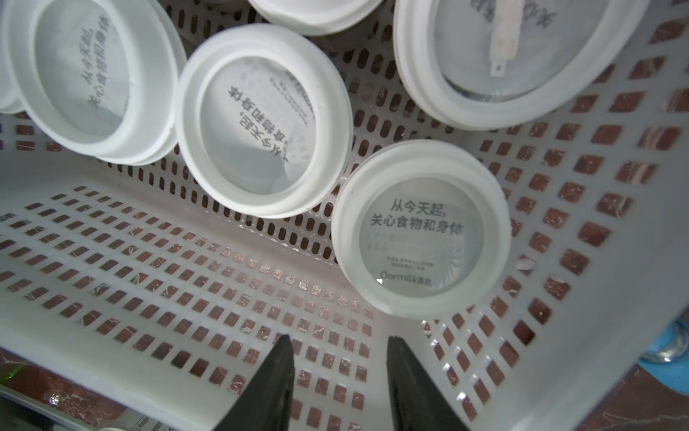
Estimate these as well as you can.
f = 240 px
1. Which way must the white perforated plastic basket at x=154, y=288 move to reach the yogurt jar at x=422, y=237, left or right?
right
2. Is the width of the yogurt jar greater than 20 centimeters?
no
